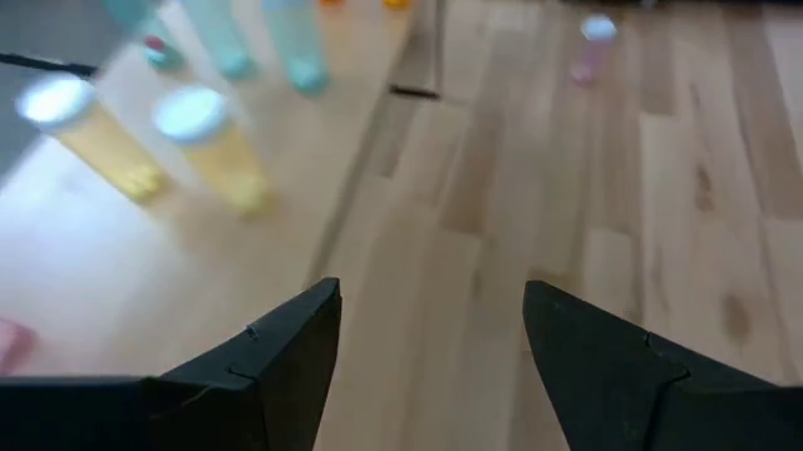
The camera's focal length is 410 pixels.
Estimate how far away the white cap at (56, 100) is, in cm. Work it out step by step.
True span: about 2.6 cm
Edge pixels: (29, 120), (84, 80)
Apparent span = sqrt((84 - 29)^2 + (120 - 80)^2) = 68 px
Depth = focal length * true span / apparent span = 410 * 2.6 / 68 = 15.7 cm
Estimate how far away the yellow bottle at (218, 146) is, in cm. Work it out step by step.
True span: about 2.5 cm
Edge pixels: (195, 168), (240, 127)
Apparent span = sqrt((240 - 195)^2 + (168 - 127)^2) = 61 px
Depth = focal length * true span / apparent span = 410 * 2.5 / 61 = 16.8 cm
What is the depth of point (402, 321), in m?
0.322
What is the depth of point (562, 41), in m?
0.468
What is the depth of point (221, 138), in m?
0.161
